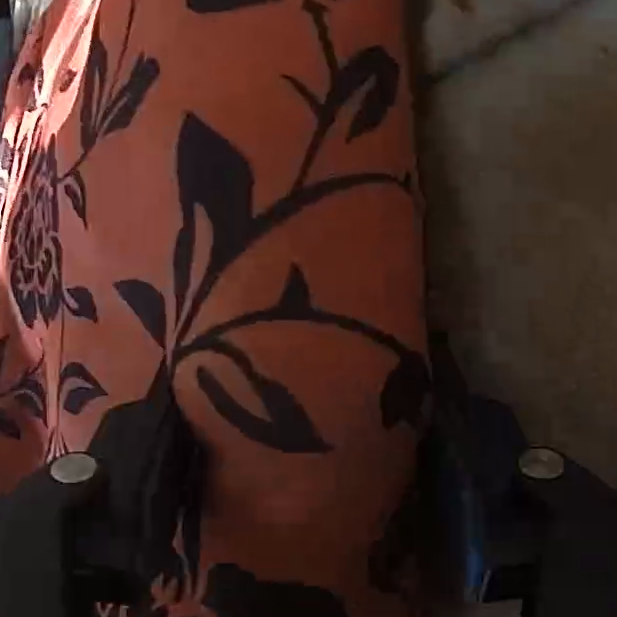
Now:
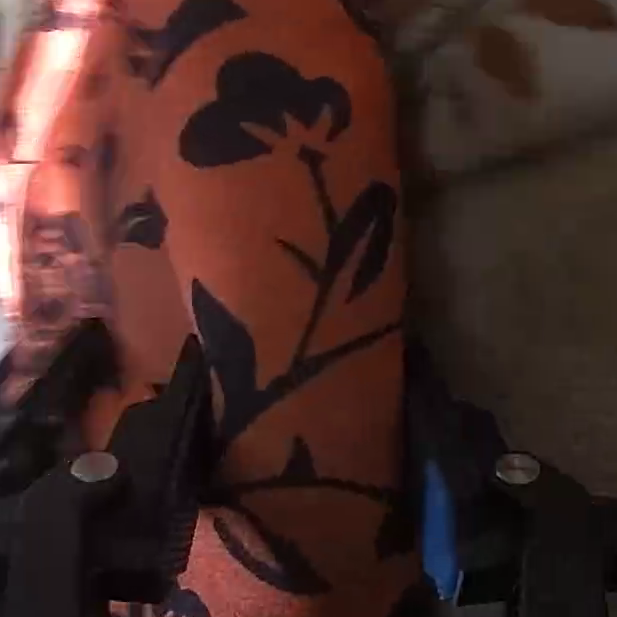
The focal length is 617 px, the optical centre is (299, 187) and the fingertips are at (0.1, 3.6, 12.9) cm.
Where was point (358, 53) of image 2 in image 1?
out of view
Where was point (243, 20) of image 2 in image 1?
out of view
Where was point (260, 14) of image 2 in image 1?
out of view
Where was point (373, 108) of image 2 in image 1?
out of view
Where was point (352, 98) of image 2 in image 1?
out of view
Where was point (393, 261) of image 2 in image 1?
[395, 127]
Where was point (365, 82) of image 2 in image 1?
out of view
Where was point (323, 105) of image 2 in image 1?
out of view
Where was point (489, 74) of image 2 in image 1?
out of view
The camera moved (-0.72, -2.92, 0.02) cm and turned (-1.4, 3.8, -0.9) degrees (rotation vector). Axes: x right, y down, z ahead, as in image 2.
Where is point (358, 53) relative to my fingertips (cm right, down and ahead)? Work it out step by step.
Match in image 1: out of view, so can't triangulate
Depth ≈ 12.2 cm
Right of the camera = (x - centre x) · depth / focal length = (358 - 299) · 12.2 / 617 = 1.2 cm
Down from the camera = (y - centre y) · depth / focal length = (53 - 187) · 12.2 / 617 = -2.6 cm
From the fingertips = (right, down, depth) - fingertips = (1.2, -2.6, 12.2) - (0.1, 3.6, 12.9) = (1.1, -6.2, -0.7) cm
Would closing now pinch that exact spot? no
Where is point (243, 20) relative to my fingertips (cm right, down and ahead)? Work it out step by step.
Match in image 1: out of view, so can't triangulate
Depth ≈ 11.9 cm
Right of the camera = (x - centre x) · depth / focal length = (243 - 299) · 11.9 / 617 = -1.1 cm
Down from the camera = (y - centre y) · depth / focal length = (20 - 187) · 11.9 / 617 = -3.2 cm
From the fingertips = (right, down, depth) - fingertips = (-1.1, -3.2, 11.9) - (0.1, 3.6, 12.9) = (-1.2, -6.8, -1.0) cm
Would closing now pinch that exact spot? no
